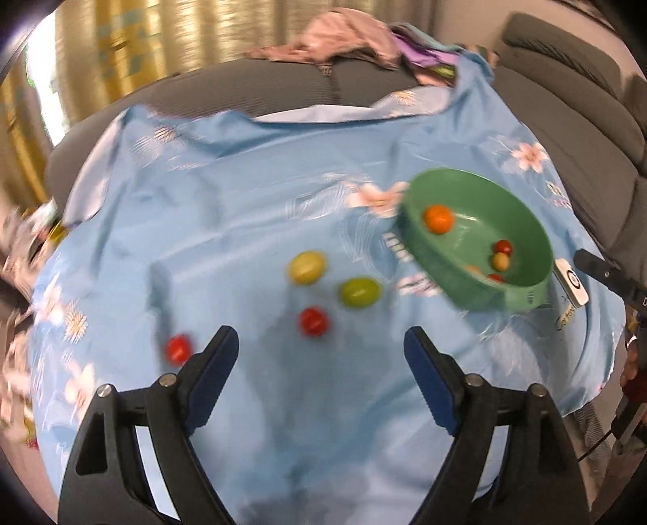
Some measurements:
Quick one: depth of the blue cloth at pixel column 251, row 170? Write "missing" for anything that's not in the picture. Answer: 417 millimeters
Does the photo show a red tomato? Answer: yes
